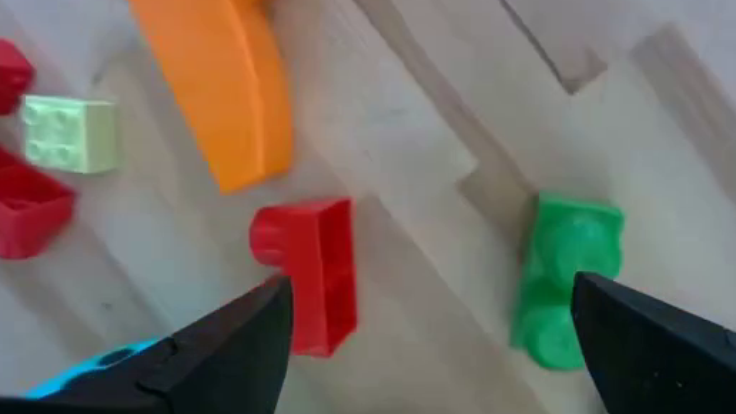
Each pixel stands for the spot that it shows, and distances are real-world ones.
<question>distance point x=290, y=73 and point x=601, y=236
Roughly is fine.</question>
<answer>0.14 metres.</answer>
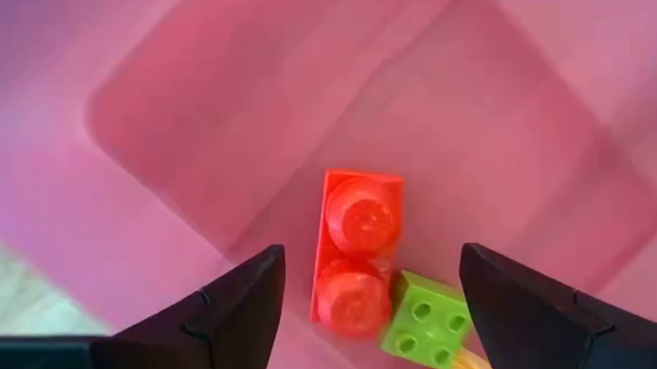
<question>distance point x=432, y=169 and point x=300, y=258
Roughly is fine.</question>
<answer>0.07 metres.</answer>
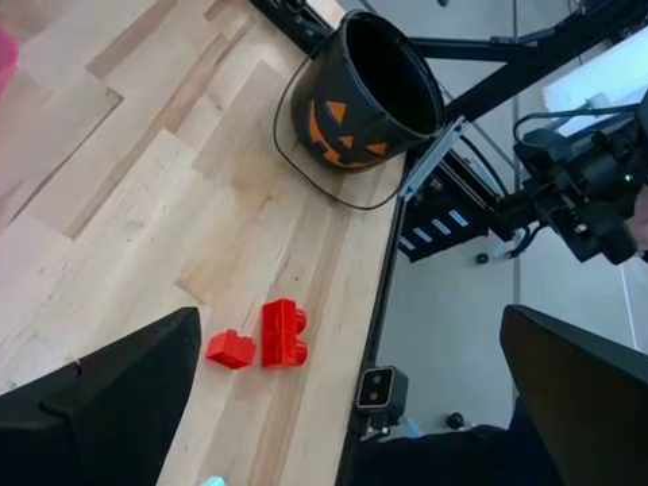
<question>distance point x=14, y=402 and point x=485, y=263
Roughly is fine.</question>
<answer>2.66 metres.</answer>
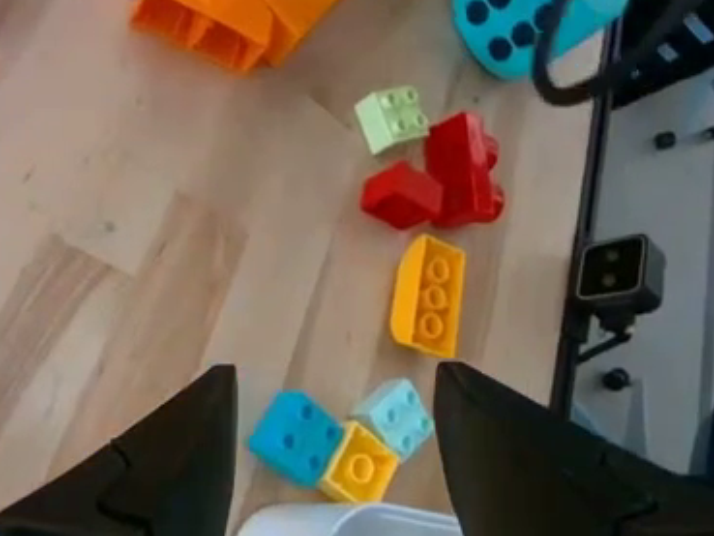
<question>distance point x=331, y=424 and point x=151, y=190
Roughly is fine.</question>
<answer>0.14 metres.</answer>
